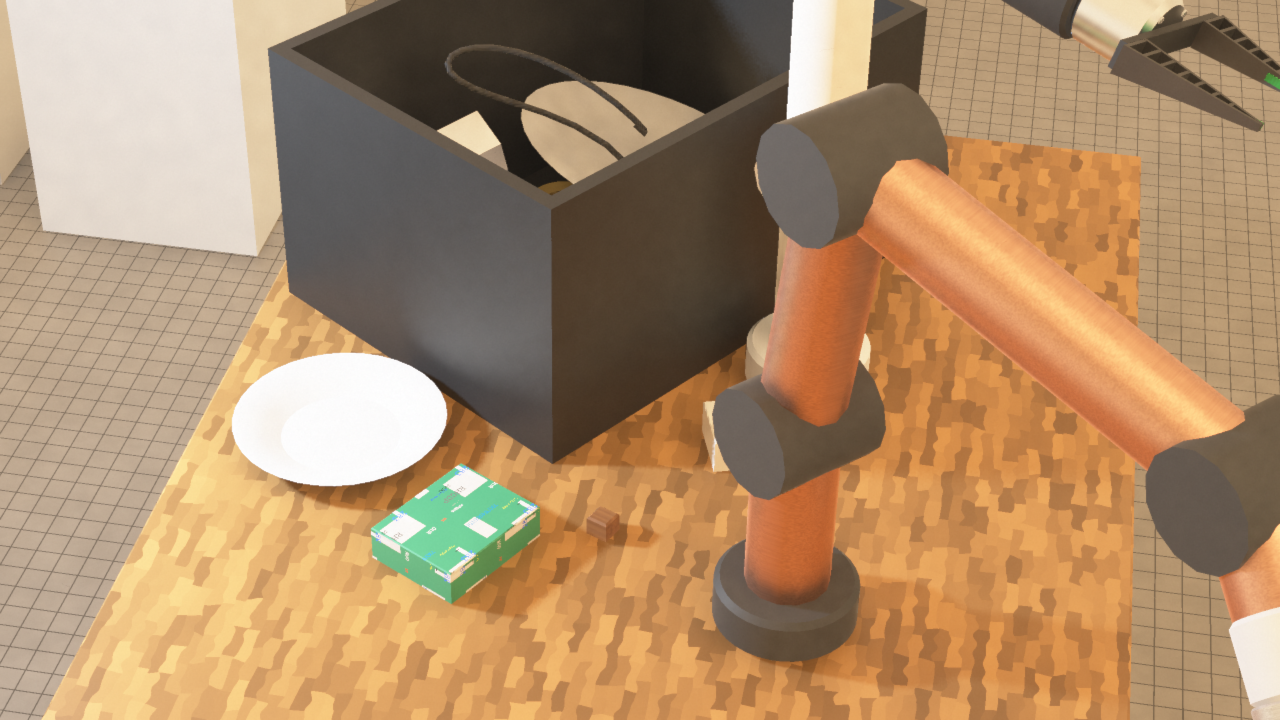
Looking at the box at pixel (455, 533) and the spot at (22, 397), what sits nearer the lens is the box at pixel (455, 533).
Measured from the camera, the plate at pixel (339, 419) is 1.7 m away.
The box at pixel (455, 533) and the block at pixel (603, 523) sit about 0.1 m from each other.
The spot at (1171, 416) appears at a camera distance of 1.3 m.
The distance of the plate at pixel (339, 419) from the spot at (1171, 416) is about 0.7 m.
